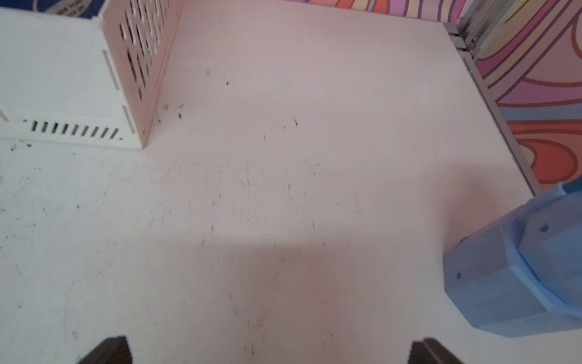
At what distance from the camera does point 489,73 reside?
383 mm

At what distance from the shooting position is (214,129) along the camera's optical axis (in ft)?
0.76

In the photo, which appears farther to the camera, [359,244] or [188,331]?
[359,244]

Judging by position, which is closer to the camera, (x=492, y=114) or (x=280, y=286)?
(x=280, y=286)

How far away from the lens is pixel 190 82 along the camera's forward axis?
0.25 metres

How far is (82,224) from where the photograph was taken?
175mm

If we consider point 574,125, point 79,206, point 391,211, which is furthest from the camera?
point 574,125

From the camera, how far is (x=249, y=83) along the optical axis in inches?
10.53

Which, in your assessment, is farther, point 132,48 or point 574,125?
point 574,125

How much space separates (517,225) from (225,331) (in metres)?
0.17

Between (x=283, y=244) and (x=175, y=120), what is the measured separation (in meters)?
0.12

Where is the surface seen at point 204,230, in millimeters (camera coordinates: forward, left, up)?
(189, 58, -30)

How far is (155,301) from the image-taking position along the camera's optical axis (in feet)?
0.53

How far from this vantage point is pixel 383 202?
23.0 centimetres

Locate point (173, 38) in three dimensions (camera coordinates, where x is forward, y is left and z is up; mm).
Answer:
(278, 114, 128)

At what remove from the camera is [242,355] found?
158mm

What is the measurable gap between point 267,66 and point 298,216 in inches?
5.94

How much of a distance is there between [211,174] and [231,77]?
101 millimetres

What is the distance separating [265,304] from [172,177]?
0.10 m

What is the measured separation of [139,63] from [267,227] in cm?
13.7

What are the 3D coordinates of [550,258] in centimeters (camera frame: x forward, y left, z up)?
(14.3, -12.1, -3.4)

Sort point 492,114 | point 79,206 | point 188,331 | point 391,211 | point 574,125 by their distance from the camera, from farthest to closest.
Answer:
point 492,114
point 574,125
point 391,211
point 79,206
point 188,331

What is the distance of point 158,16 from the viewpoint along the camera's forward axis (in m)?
0.23
